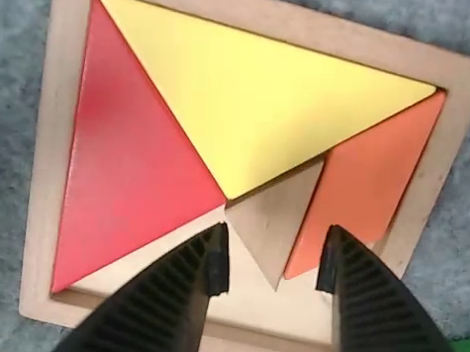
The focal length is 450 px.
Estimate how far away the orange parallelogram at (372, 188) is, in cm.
13.9
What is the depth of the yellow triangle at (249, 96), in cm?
13.4
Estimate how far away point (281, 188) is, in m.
0.139
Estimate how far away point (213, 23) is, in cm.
12.4
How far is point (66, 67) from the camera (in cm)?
12.8
